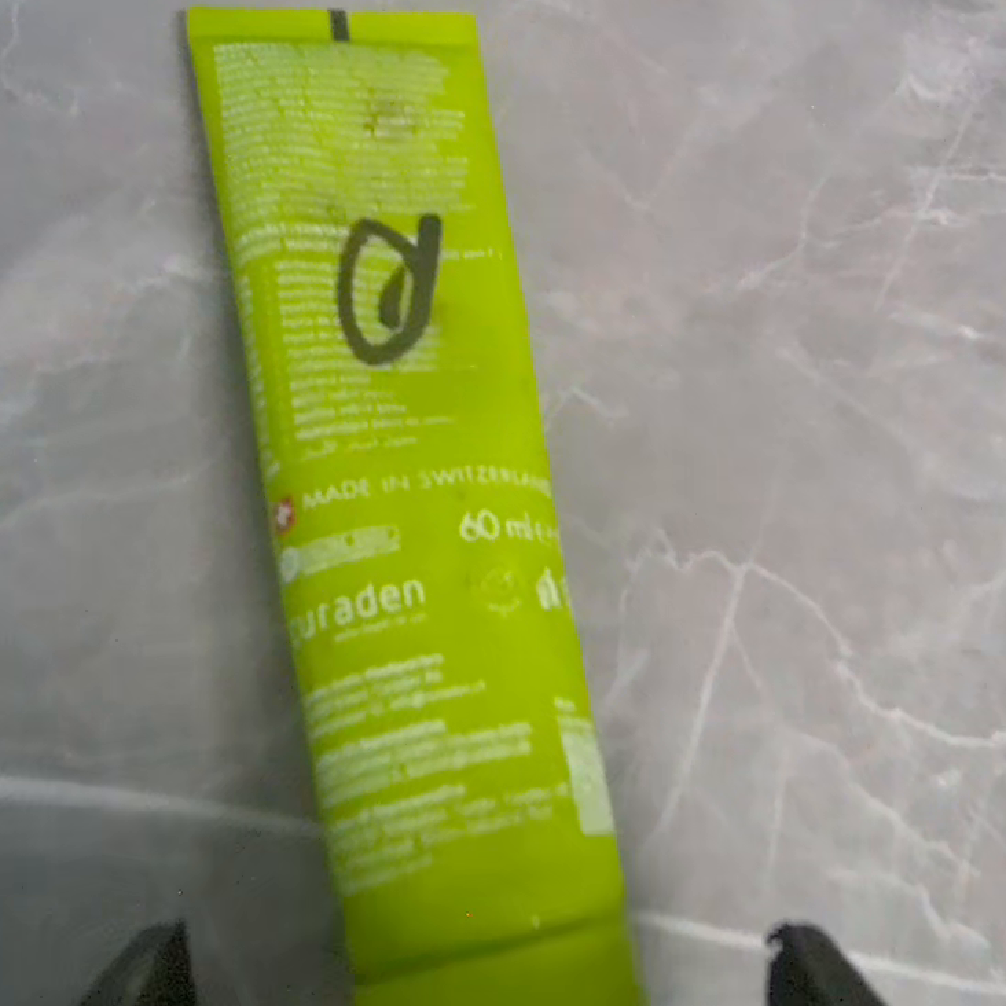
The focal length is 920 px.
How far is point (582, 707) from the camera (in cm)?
9.9
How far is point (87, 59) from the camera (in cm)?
13.2
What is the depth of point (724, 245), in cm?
15.5
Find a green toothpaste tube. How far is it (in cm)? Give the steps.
Position in the image: (418, 478)
Edges: (291, 654), (570, 608)
Size in pixels = √((570 − 291)² + (654 − 608)²) = 283 px
Physical size ≈ 3.0 cm
Depth = focal length × physical size / size in pixels = 920 × 3.0 / 283 = 9.8 cm
